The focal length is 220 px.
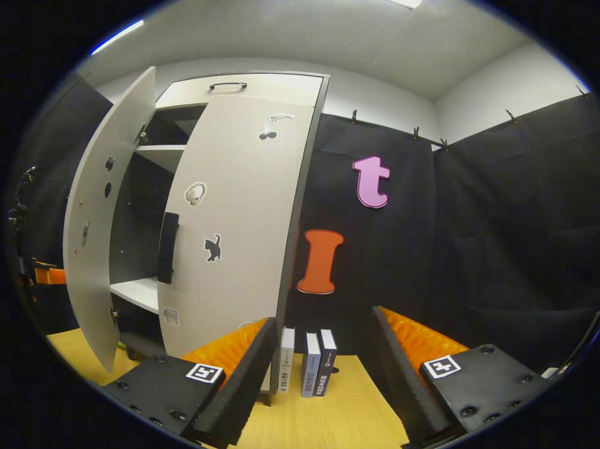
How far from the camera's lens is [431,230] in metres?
0.954

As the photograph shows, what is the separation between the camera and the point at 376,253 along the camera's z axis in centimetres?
93.7

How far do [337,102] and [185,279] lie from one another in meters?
1.832

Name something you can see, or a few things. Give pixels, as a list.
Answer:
- yellow wooden tabletop [343,425]

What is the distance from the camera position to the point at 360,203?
96.9 centimetres

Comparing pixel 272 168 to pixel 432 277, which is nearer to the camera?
pixel 272 168

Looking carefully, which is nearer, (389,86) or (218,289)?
(218,289)

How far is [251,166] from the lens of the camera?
408 mm

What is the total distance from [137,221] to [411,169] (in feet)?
4.197

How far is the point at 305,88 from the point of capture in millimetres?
473

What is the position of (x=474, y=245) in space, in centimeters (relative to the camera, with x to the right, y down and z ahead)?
(79.5, 11.2, 71.9)

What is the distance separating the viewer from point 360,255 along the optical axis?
937 millimetres

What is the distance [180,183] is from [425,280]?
1.112 metres

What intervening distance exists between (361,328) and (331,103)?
6.109 ft

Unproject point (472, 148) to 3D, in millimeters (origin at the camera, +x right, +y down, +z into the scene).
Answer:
(904, -467, 771)

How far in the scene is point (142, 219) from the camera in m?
0.582

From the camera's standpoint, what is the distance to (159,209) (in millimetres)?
680

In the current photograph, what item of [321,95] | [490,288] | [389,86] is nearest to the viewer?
[321,95]
